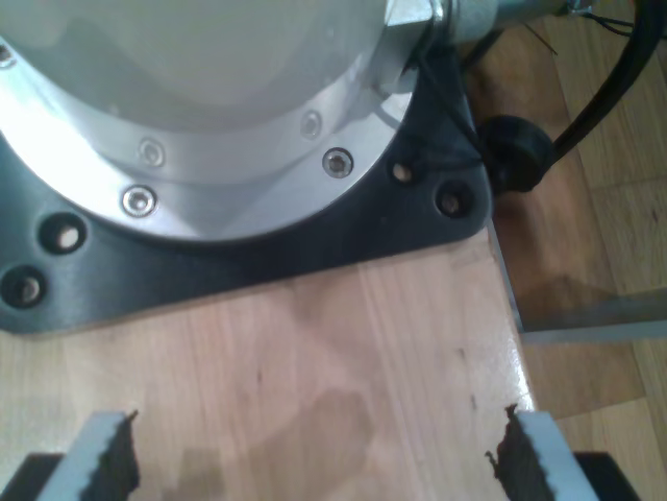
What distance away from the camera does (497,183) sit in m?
0.193

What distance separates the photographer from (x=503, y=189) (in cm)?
19.7

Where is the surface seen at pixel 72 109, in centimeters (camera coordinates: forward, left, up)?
(9.9, 4.0, 2.3)

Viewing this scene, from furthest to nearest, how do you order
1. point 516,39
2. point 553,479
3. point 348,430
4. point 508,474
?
point 348,430
point 516,39
point 508,474
point 553,479

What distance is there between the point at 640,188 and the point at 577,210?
0.105 m

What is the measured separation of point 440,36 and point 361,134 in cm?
2.8

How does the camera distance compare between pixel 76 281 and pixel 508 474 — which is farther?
pixel 76 281

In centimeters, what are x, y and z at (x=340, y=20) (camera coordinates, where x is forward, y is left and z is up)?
(8.3, -0.1, 3.0)

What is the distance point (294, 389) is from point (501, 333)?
0.064 metres

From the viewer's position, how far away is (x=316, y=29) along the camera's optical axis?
8.2 cm

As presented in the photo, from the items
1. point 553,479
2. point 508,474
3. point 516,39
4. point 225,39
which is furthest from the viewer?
point 516,39

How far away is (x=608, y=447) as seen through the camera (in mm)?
891

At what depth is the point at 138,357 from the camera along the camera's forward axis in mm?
177

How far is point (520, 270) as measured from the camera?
0.915 metres

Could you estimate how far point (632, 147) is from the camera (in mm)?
960

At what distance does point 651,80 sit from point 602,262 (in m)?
0.296

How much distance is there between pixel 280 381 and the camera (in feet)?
0.594

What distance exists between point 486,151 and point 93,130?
11.8cm

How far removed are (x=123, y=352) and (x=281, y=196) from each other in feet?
0.217

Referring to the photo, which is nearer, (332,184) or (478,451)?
(332,184)

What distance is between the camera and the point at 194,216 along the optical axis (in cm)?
15.4

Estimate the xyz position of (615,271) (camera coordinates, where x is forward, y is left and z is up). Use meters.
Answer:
(0.930, -0.407, -0.024)

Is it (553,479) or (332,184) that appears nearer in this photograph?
(553,479)
